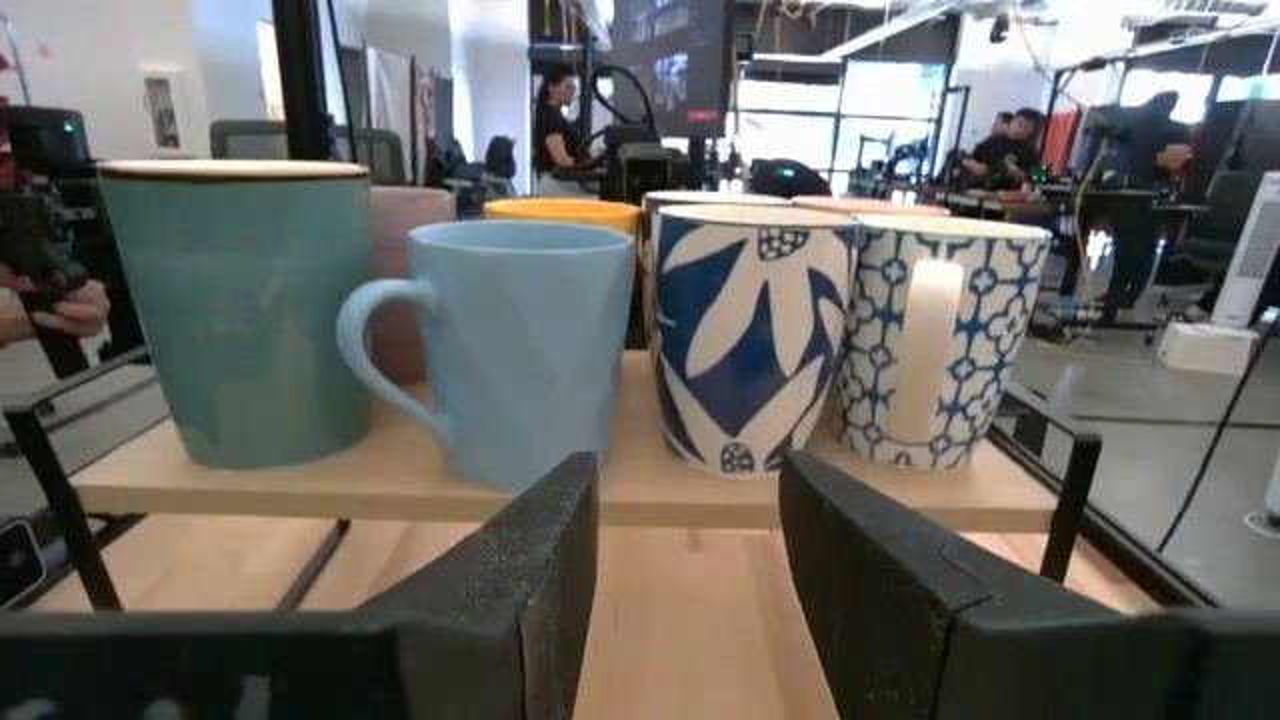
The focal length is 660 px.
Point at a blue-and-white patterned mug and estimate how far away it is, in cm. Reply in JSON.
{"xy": [753, 263], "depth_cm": 23.9}
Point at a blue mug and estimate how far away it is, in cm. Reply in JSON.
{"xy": [517, 287], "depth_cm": 23.0}
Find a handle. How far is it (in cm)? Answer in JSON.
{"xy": [935, 287], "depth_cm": 24.9}
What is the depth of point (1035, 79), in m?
4.519
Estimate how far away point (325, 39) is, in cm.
71.8
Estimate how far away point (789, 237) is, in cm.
23.6
